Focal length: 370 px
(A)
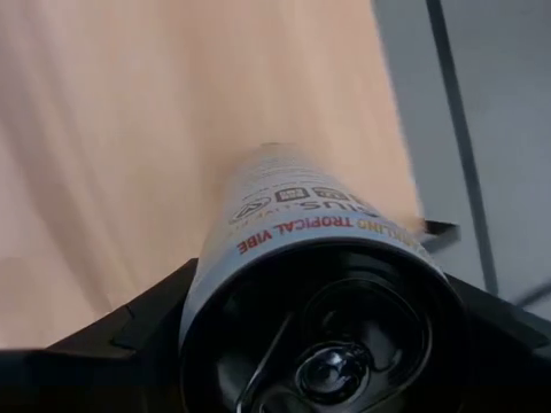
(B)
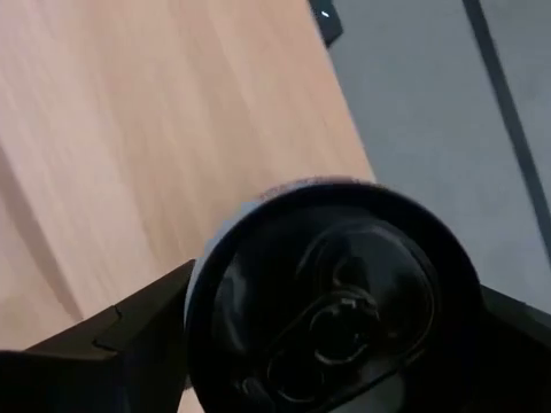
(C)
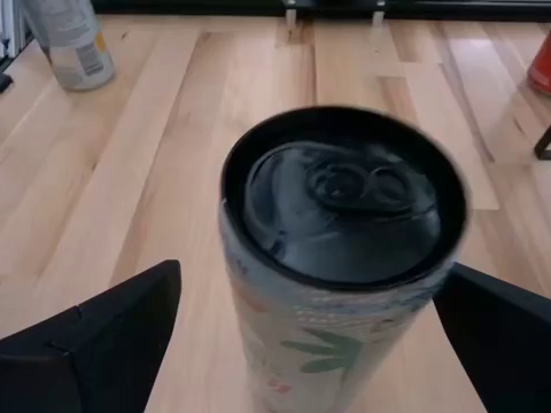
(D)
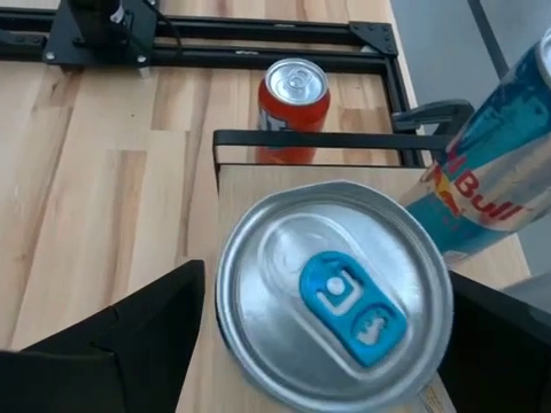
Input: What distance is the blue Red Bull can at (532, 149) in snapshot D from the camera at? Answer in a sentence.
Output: The camera's distance to the blue Red Bull can at (532, 149) in snapshot D comes out to 130mm.
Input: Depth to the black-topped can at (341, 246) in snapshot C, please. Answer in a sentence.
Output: The black-topped can at (341, 246) in snapshot C sits 76mm from the camera.
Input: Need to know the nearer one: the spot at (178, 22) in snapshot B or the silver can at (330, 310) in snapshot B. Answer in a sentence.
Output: Of the silver can at (330, 310) in snapshot B and the spot at (178, 22) in snapshot B, the one nearer the lens is the silver can at (330, 310) in snapshot B.
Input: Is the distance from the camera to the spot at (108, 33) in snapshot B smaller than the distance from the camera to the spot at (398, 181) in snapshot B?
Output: Yes.
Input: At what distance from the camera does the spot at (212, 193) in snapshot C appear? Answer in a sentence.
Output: The spot at (212, 193) in snapshot C sits 289mm from the camera.
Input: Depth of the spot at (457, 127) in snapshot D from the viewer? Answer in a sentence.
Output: The spot at (457, 127) in snapshot D is at a depth of 452mm.
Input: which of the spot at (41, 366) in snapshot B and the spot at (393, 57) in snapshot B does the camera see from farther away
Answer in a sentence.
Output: Seen from the camera, of the spot at (41, 366) in snapshot B and the spot at (393, 57) in snapshot B the further one is the spot at (393, 57) in snapshot B.
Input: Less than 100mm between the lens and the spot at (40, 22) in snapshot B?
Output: No.
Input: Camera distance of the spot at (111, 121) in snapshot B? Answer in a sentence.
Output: The photo places the spot at (111, 121) in snapshot B at a depth of 215mm.
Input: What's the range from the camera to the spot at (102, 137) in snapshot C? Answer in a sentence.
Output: From the lens, the spot at (102, 137) in snapshot C is about 332mm away.
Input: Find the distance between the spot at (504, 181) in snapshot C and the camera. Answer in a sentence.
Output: The camera sees the spot at (504, 181) in snapshot C at a depth of 297mm.
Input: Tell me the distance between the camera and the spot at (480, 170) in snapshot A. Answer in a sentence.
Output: The scene depth at the spot at (480, 170) in snapshot A is 1591mm.
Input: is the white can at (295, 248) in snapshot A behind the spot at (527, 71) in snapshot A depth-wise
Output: No.
